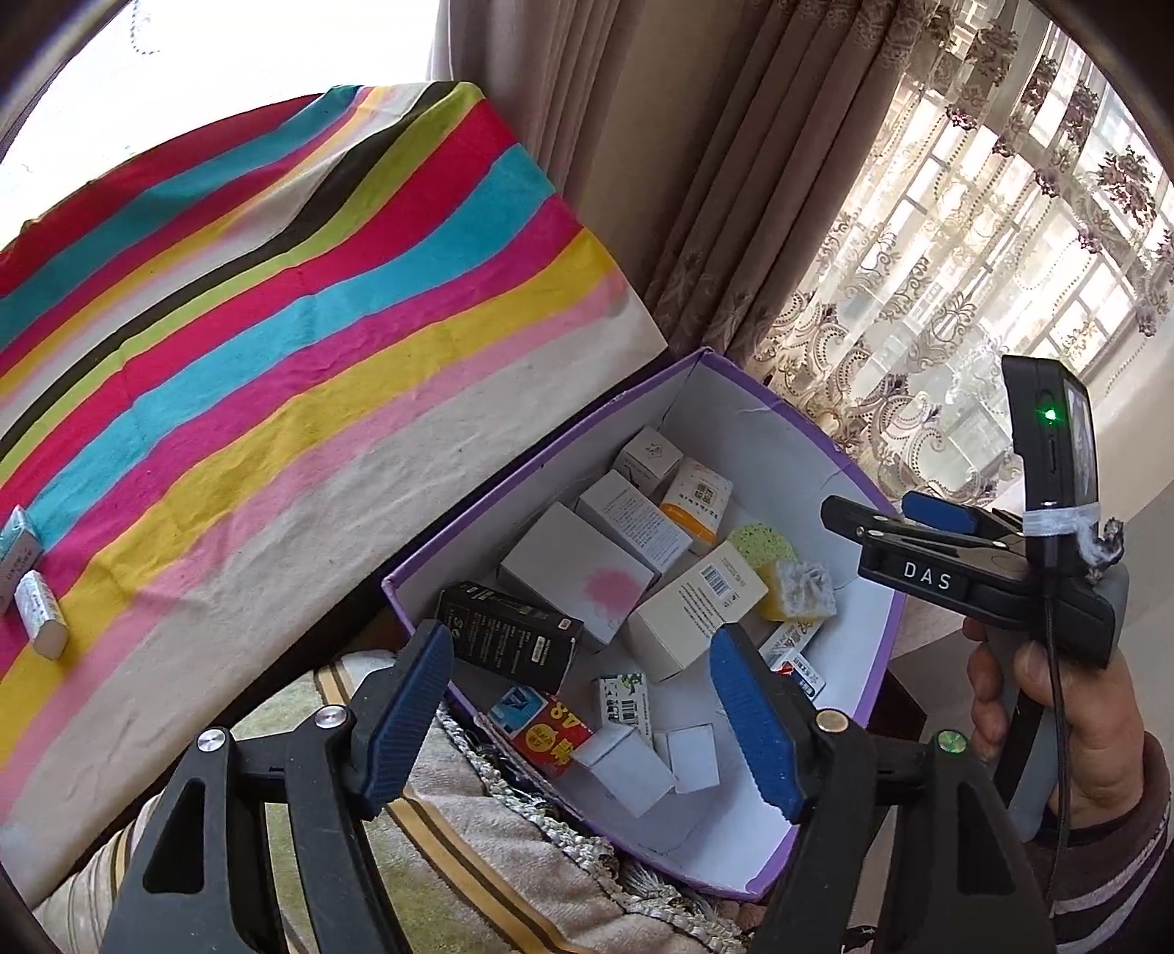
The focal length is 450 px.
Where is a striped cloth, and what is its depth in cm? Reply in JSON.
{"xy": [287, 332], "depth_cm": 25.9}
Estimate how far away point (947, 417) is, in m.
0.74
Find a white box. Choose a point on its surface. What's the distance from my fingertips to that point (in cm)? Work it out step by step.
Where the fingertips would meet: at (578, 625), depth ≈ 13.1 cm
White box: at (613, 505), depth ≈ 33.1 cm
Ahead = object depth - fingertip depth = 33.1 - 13.1 = 20.0 cm
Right of the fingertips ≈ 2.5 cm
Down from the fingertips ≈ -3.7 cm
Straight-line distance = sqrt(ahead^2 + right^2 + down^2) = sqrt(20.0^2 + 2.5^2 + (-3.7)^2) = 20.5 cm
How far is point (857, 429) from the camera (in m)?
0.93
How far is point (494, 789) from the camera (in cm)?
14.6
